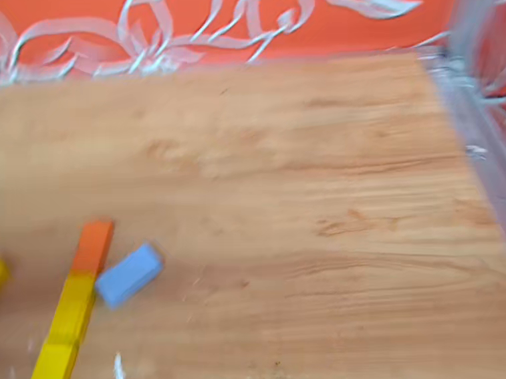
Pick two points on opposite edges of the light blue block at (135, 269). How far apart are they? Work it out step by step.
Actual size ~ 6.4 cm
Endpoints: (102, 295), (158, 253)
Size in the image = sqrt((158 - 102)**2 + (295 - 253)**2) = 70 px
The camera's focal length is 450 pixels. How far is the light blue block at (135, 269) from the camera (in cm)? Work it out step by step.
Distance from the camera = focal length * actual size / size in the image = 450 * 6.4 / 70 = 41.1 cm
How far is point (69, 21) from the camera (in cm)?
65.6
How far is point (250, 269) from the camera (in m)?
0.44
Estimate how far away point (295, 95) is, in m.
0.60
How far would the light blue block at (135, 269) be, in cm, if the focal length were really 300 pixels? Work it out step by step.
Distance from the camera = focal length * actual size / size in the image = 300 * 6.4 / 70 = 27.4 cm
